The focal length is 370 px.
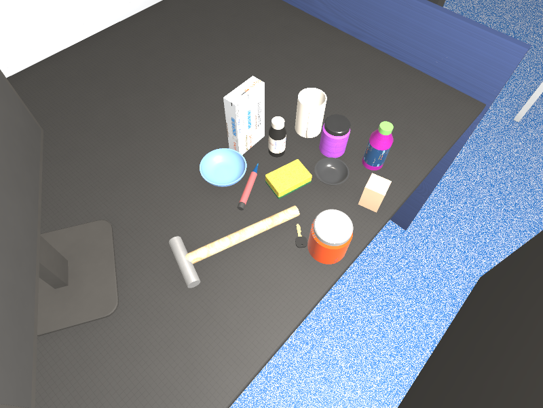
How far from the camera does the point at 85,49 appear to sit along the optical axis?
1149 mm

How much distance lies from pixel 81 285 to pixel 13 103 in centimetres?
35.9

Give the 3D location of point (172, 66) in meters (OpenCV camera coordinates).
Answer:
(-0.298, -0.410, 1.112)

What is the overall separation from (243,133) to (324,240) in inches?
13.28

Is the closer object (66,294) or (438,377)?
(66,294)

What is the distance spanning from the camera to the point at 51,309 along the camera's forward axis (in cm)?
70.8

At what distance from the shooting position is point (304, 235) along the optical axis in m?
0.81

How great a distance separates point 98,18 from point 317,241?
102.0 centimetres

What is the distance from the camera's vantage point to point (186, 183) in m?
0.88

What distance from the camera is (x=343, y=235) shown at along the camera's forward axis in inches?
27.81

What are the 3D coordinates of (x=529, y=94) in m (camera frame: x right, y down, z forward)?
(1.503, -0.636, 2.164)

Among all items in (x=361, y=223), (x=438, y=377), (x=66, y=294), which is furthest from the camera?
(x=438, y=377)

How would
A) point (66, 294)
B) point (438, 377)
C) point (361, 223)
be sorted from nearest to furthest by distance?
point (66, 294), point (361, 223), point (438, 377)

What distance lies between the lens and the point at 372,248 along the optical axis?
5.291ft

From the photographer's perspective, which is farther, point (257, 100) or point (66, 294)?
point (257, 100)

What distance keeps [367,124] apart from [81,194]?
740 mm

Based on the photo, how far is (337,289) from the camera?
1.51 m

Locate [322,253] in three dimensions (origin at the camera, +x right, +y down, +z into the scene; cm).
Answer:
(10.1, 10.0, 74.0)

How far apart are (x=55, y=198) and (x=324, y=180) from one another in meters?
0.62

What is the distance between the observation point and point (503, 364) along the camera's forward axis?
77.3cm

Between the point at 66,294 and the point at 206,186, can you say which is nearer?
the point at 66,294

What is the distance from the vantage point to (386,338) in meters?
1.41

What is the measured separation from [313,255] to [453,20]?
2.391 feet
